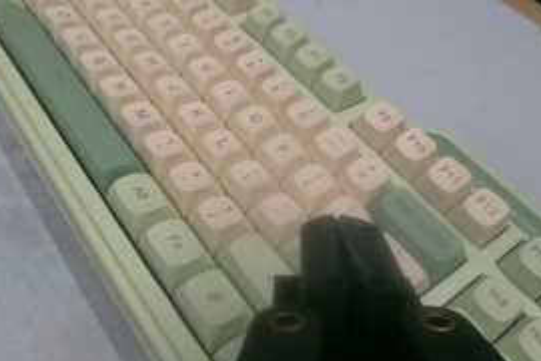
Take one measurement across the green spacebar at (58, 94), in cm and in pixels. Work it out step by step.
True size ≈ 1.7 cm
Edge pixels: (43, 105), (80, 80)
Size in pixels = √((80 − 43)² + (105 − 80)²) = 45 px
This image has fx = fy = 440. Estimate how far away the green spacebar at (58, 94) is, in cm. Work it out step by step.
Depth = focal length × true size / size in pixels = 440 × 1.7 / 45 = 16.6 cm
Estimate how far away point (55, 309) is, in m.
0.149
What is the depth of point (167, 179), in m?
0.156
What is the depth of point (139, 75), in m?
0.186
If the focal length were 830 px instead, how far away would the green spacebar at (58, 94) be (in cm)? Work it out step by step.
Depth = focal length × true size / size in pixels = 830 × 1.7 / 45 = 31.4 cm
